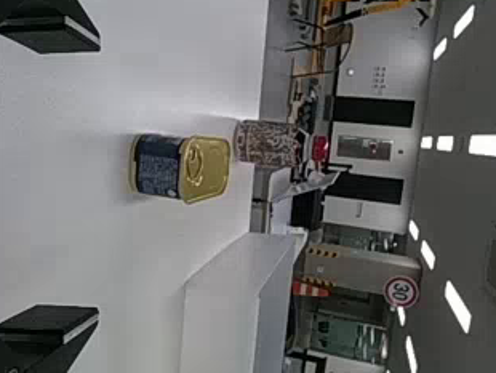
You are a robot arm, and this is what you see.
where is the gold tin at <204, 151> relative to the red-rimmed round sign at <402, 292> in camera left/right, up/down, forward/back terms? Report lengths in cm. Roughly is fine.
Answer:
left: 187 centimeters / up: 155 centimeters / back: 435 centimeters
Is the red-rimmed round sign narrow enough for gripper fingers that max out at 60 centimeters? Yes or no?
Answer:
yes
